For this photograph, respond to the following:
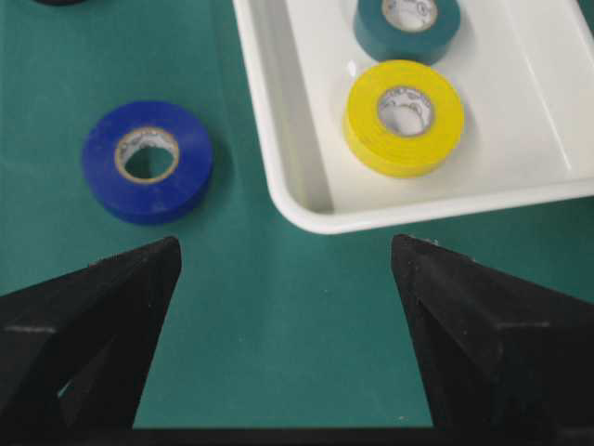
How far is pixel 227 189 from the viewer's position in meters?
0.367

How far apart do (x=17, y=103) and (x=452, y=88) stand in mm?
273

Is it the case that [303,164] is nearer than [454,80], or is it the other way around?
[303,164]

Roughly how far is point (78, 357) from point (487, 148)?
342 millimetres

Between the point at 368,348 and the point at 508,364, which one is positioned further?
the point at 368,348

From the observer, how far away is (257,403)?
32.2 cm

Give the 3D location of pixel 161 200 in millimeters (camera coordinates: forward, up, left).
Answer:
(344, 19, 75)

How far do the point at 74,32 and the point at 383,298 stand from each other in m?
0.266

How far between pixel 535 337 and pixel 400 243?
0.060 m

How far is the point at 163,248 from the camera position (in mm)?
141

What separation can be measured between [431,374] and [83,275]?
7.3cm

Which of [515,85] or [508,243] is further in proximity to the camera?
[515,85]

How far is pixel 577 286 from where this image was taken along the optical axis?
0.361 m

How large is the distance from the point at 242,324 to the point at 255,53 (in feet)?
0.514

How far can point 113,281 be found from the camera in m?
0.114

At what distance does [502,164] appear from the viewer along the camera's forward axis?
38.7 cm

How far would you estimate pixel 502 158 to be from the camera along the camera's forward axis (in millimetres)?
389

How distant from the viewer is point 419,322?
0.436ft

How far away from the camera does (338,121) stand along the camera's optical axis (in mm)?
389

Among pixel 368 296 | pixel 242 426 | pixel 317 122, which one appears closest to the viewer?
pixel 242 426

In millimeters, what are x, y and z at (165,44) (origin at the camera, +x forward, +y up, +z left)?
(401, 126, 85)

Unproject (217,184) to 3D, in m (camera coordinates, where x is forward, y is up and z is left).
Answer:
(0.367, 0.030, 0.046)

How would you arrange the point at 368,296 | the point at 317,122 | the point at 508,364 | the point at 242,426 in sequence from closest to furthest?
the point at 508,364, the point at 242,426, the point at 368,296, the point at 317,122
